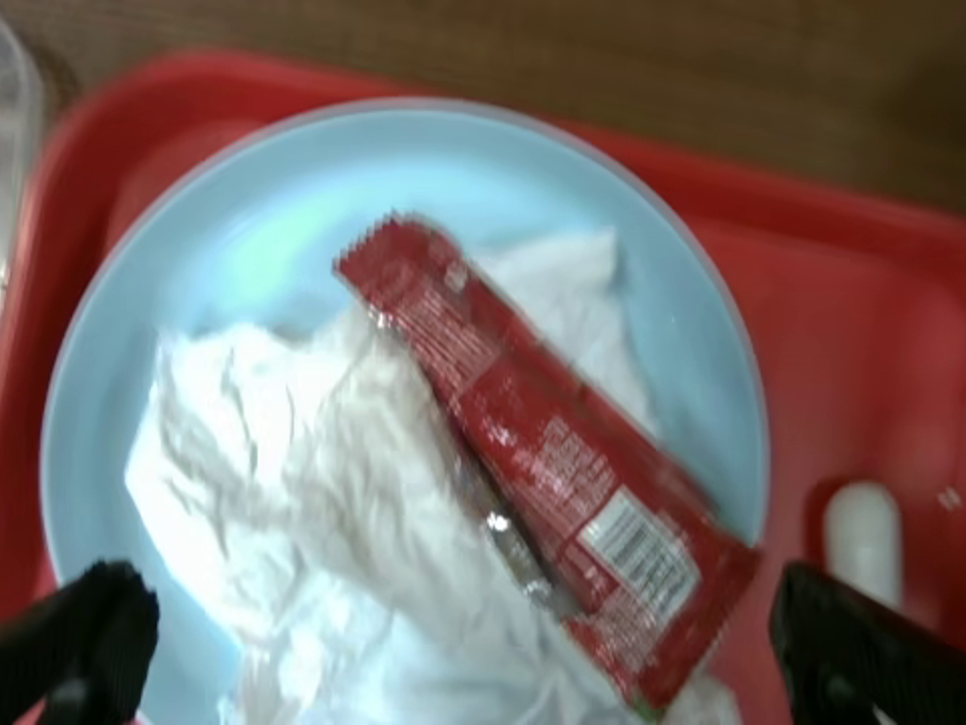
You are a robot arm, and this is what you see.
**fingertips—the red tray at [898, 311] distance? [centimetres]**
18.2

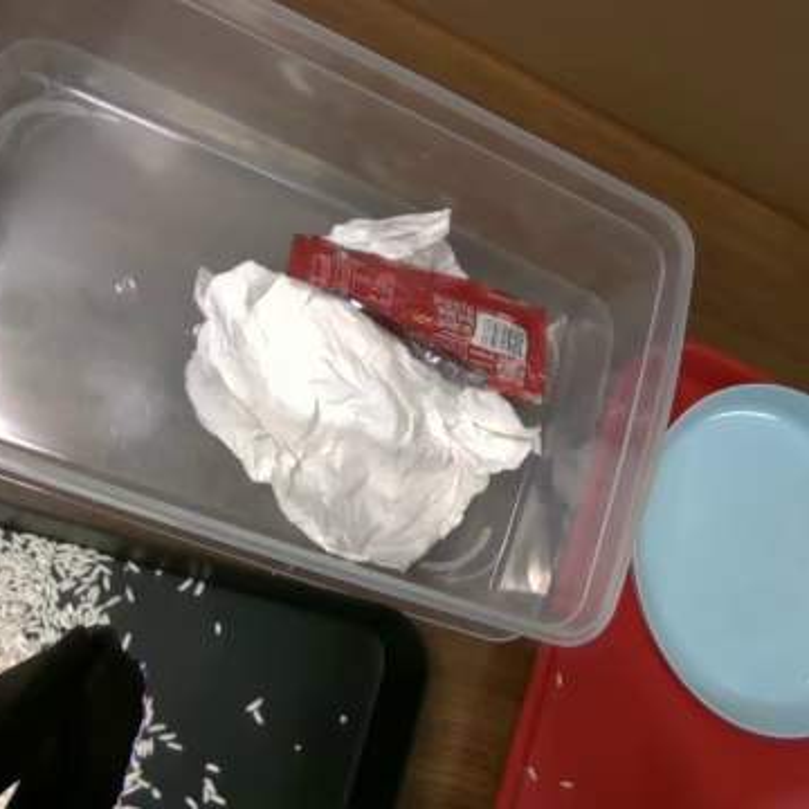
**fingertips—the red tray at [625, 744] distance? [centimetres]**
29.8

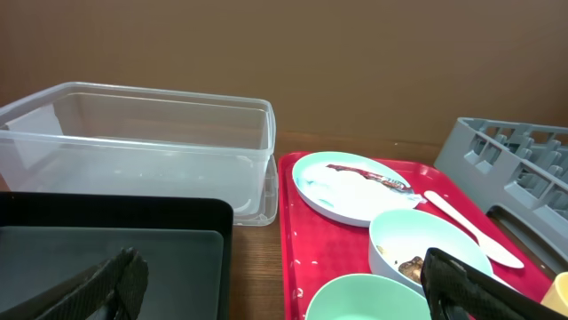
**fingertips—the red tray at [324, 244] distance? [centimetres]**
26.0

